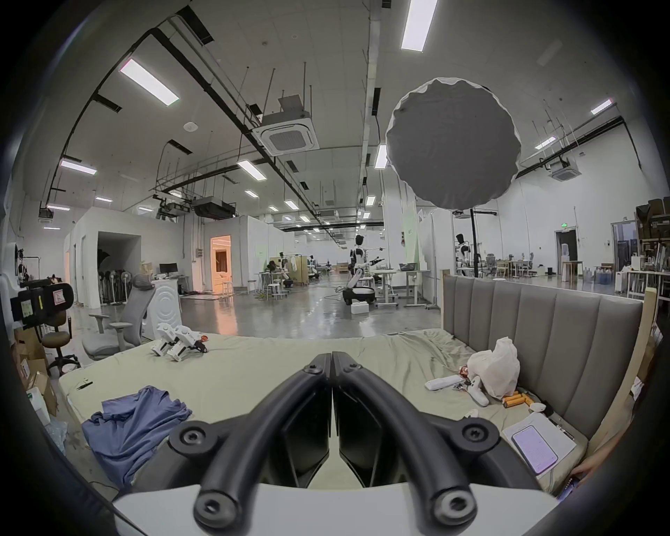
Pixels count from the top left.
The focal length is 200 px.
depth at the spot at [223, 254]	266.4 in.
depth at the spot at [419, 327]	99.7 in.
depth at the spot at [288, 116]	104.4 in.
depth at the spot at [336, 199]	305.6 in.
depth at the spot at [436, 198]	45.0 in.
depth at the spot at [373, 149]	227.6 in.
